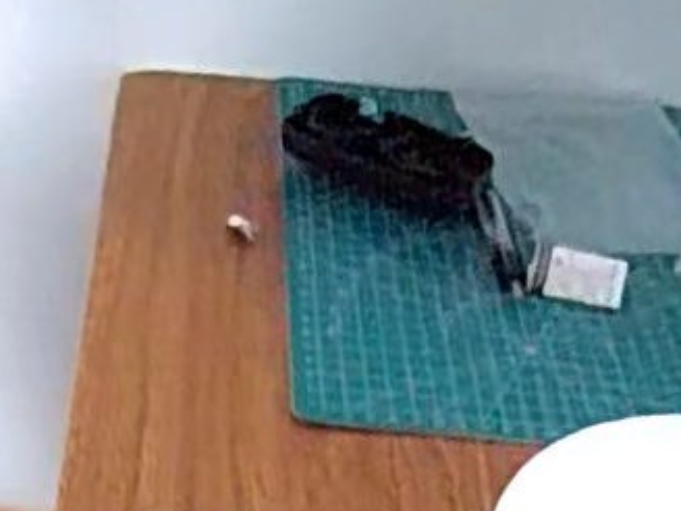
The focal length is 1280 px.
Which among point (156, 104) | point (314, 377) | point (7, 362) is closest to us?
point (314, 377)

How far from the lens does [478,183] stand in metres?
0.673

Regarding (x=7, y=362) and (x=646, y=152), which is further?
(x=7, y=362)

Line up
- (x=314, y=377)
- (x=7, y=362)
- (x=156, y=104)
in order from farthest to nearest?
(x=7, y=362)
(x=156, y=104)
(x=314, y=377)

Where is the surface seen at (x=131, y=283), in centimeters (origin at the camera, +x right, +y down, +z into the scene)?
(-9.9, 1.3, 60.2)

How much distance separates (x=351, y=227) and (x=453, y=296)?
2.40 inches

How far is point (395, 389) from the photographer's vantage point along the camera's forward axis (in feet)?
1.898

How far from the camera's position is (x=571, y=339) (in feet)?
2.008

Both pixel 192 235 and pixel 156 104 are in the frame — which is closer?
pixel 192 235

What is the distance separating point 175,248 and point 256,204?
0.167ft

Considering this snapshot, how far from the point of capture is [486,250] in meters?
0.652

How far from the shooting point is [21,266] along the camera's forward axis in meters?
0.912

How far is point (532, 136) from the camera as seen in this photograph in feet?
2.399

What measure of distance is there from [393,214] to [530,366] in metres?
0.108

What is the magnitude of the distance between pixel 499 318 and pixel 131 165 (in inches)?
7.90

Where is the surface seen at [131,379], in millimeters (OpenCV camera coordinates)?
(-94, 55, 565)

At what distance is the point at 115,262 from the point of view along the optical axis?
24.05 inches

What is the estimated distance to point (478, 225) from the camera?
2.163 ft

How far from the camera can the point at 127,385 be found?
56.5 cm

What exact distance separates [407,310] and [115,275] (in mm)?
141

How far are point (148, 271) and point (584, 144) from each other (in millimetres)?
271

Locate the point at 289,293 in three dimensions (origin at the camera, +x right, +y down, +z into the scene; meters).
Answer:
(-0.024, 0.018, 0.603)
